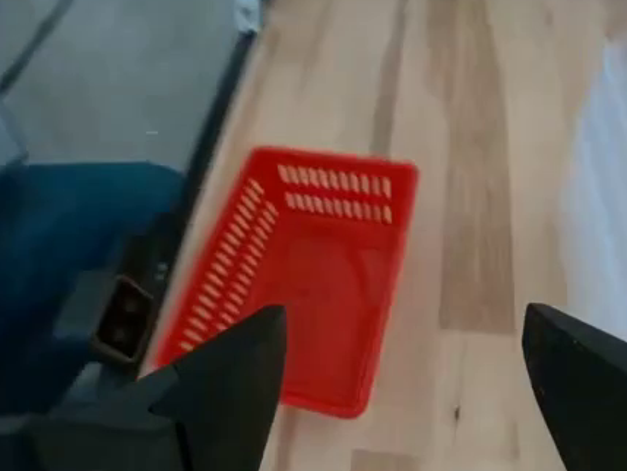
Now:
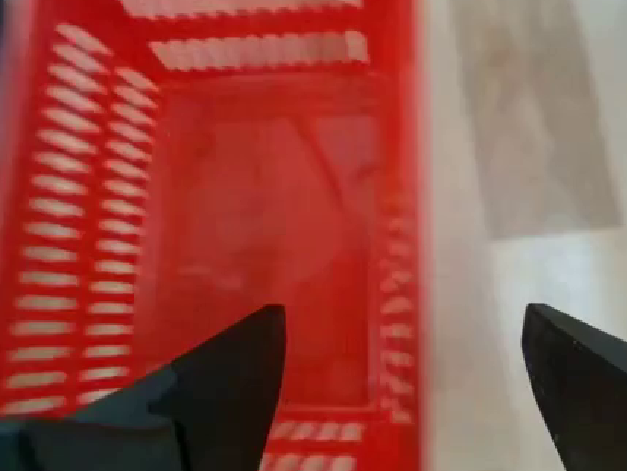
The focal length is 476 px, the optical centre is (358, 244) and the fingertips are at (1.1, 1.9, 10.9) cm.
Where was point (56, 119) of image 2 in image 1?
[236, 219]
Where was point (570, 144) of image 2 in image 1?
[494, 287]
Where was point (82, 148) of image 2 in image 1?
[241, 235]
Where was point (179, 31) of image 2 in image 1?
[300, 190]
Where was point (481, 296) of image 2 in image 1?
[429, 359]
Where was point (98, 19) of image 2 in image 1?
[265, 179]
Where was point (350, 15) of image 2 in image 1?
[384, 199]
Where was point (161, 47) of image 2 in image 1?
[289, 195]
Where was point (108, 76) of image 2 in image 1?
[260, 204]
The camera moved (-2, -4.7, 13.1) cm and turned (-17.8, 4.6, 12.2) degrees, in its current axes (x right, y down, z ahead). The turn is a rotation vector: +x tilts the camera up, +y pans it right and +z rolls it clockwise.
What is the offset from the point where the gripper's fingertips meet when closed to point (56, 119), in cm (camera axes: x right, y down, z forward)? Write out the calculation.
In image 1: (236, 219)
Lens distortion: small
Corrected for the turn = (236, 219) rotated by (17.8, -4.6, -12.2) degrees = (166, 96)
Parallax in x = 166 - 56 = 110 px
Pixels from centre = 166 - 358 = -192 px
Depth = (focal length × move right - pixels from centre × move ahead) / parallax = (476 × (-2) - (-192) × 13.1) / 110 = (-952 - (-2515.2)) / 110 = 1563.2 / 110 = 14.2 cm
Right of the camera = (x - centre x) × depth / focal length = (56 - 358) × 14.2 / 476 = -9.0 cm
Down from the camera = (y - centre y) × depth / focal length = (119 - 244) × 14.2 / 476 = -3.7 cm
Offset = (right, down, depth) - fingertips = (-9.0, -3.7, 14.2) - (1.1, 1.9, 10.9) = (-10.1, -5.6, 3.3) cm
Between the fingers? no
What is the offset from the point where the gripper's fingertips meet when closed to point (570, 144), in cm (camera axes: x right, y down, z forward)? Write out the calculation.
In image 1: (494, 287)
Lens distortion: small
Corrected for the turn = (494, 287) rotated by (17.8, -4.6, -12.2) degrees = (447, 113)
Parallax in x = 447 - 570 = -123 px
Pixels from centre = 447 - 358 = 89 px
Depth = (focal length × move right - pixels from centre × move ahead) / parallax = (476 × (-2) - 89 × 13.1) / (-123) = (-952 - 1165.9) / (-123) = -2117.9 / (-123) = 17.2 cm
Right of the camera = (x - centre x) × depth / focal length = (570 - 358) × 17.2 / 476 = 7.7 cm
Down from the camera = (y - centre y) × depth / focal length = (144 - 244) × 17.2 / 476 = -3.6 cm
Offset = (right, down, depth) - fingertips = (7.7, -3.6, 17.2) - (1.1, 1.9, 10.9) = (6.6, -5.5, 6.3) cm
Between the fingers? no
